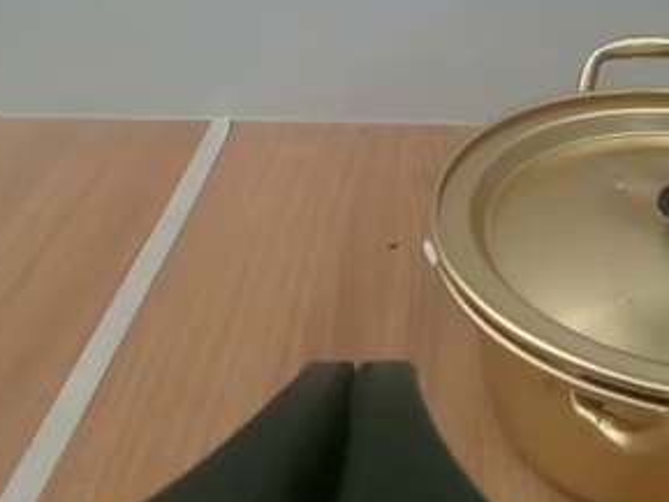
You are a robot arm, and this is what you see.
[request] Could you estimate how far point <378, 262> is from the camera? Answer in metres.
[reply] 0.391 m
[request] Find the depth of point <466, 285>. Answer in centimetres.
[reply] 25.4 cm
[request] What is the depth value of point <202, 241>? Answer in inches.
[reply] 16.3 in
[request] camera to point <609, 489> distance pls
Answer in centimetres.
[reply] 25.6 cm
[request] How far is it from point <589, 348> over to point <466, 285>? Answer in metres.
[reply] 0.040 m
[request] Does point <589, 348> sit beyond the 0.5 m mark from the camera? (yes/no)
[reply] no
